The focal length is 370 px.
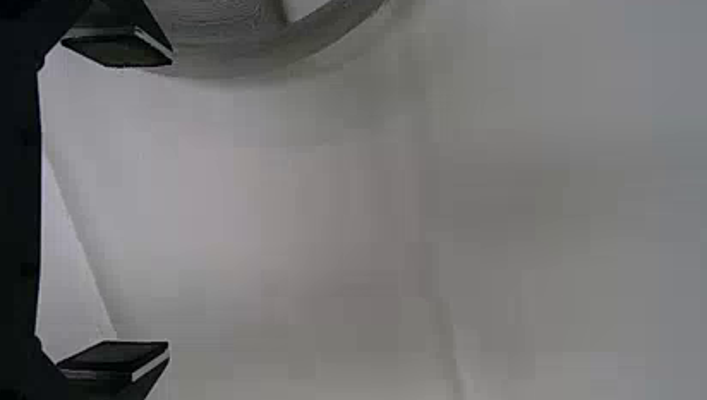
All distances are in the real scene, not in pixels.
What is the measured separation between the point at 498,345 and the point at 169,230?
0.26 meters

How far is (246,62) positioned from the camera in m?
0.21

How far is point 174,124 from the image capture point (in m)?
0.24

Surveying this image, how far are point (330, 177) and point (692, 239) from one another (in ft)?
0.90

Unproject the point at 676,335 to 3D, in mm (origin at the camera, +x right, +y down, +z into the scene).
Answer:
(257, 108, 291)

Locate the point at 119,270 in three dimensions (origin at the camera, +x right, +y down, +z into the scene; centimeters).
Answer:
(-16.7, 5.0, 26.1)

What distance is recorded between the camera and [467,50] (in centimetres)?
24.5

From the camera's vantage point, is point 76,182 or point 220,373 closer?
point 76,182

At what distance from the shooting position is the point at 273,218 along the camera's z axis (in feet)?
0.84

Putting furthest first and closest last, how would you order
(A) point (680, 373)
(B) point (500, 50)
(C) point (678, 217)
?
(A) point (680, 373) > (C) point (678, 217) > (B) point (500, 50)

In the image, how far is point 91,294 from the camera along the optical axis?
0.26 m

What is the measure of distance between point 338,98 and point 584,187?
0.609ft

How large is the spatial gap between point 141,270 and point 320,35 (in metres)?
0.20

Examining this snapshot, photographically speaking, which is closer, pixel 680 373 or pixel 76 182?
pixel 76 182

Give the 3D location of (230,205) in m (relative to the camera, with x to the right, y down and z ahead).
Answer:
(-0.084, 0.004, 0.255)

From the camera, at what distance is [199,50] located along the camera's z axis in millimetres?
203

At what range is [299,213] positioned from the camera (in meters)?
0.26

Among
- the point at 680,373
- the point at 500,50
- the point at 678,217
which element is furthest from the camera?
the point at 680,373

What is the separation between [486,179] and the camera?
260 millimetres

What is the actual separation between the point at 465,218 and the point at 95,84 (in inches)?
10.42

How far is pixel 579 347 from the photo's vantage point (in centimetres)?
28.9

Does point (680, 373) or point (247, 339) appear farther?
point (680, 373)

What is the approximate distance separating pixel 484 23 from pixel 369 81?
0.276 ft
